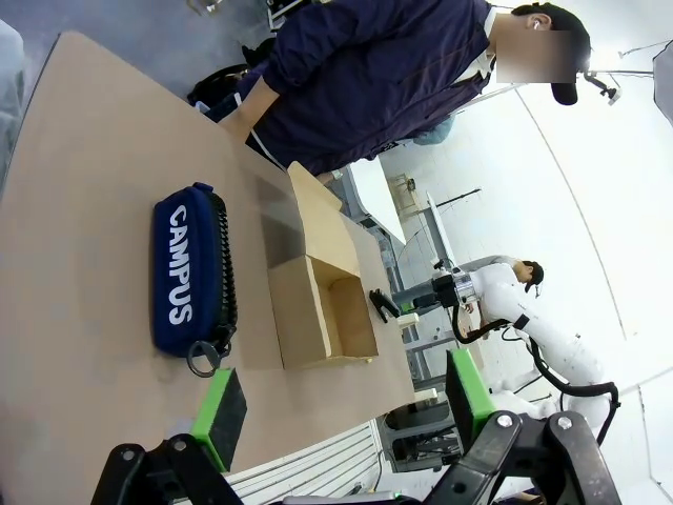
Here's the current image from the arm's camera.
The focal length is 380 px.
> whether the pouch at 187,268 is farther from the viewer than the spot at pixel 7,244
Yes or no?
Yes
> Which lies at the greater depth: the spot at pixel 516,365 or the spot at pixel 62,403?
The spot at pixel 516,365
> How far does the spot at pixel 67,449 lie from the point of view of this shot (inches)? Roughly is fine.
10 inches
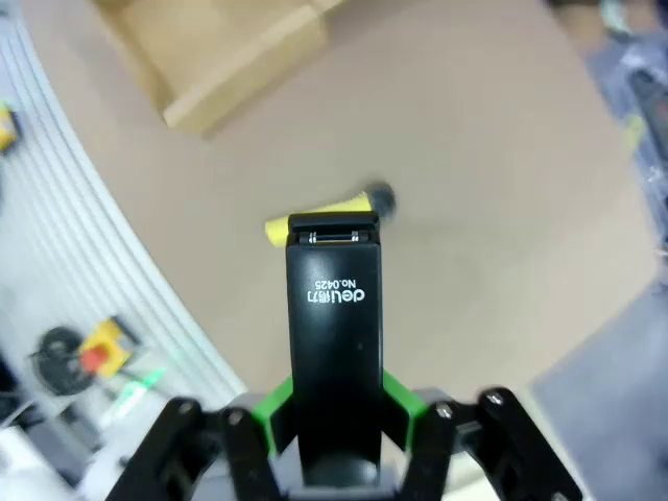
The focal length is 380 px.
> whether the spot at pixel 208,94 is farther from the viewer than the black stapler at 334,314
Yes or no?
Yes
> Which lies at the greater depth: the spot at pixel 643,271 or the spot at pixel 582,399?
The spot at pixel 582,399
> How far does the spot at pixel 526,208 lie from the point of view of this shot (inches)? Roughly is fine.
16 inches
